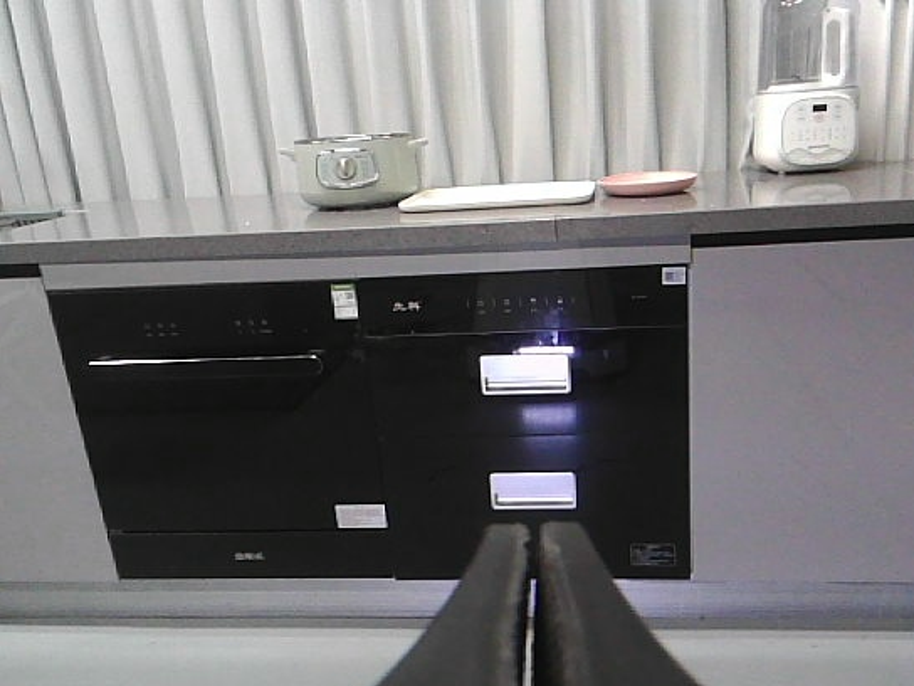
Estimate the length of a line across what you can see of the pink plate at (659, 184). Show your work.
True span ≈ 18.2 cm
Opposite edges: (600, 184), (693, 184)
Apparent span = 693 - 600 = 93 px
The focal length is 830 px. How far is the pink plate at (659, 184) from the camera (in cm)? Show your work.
Distance = focal length * true span / apparent span = 830 * 18.2 / 93 = 162.4 cm
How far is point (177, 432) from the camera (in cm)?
163.2
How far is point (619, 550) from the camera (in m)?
1.631
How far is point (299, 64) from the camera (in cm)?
201.0
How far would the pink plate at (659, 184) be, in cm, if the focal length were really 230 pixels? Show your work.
Distance = focal length * true span / apparent span = 230 * 18.2 / 93 = 45.0 cm
